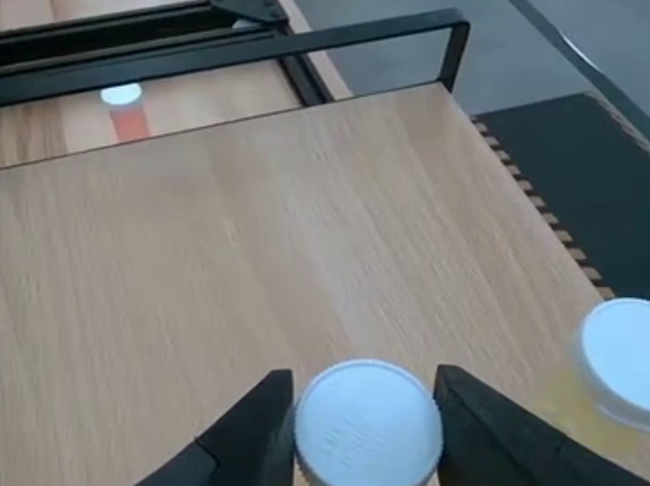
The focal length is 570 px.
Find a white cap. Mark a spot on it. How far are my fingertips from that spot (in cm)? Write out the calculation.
Where the fingertips would meet: at (357, 393), depth ≈ 10.9 cm
White cap: at (369, 418), depth ≈ 9.9 cm
Forward = object depth − fingertip depth = 9.9 − 10.9 = -1.0 cm
Right of the fingertips ≈ 0.1 cm
Down from the fingertips ≈ 0.3 cm
Distance = √(forward² + right² + down²) = √((-1.0)² + 0.1² + 0.3²) = 1.0 cm
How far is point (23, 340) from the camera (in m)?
0.177
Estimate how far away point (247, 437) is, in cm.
7.6
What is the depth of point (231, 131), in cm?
23.5
